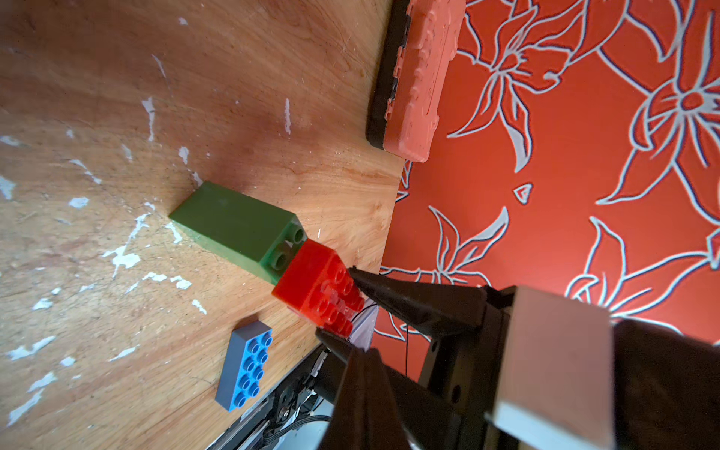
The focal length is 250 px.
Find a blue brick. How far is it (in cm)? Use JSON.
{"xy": [251, 339], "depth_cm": 22.2}
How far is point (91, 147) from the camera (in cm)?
11.5
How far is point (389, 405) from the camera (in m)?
0.067
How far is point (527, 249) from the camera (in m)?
0.548
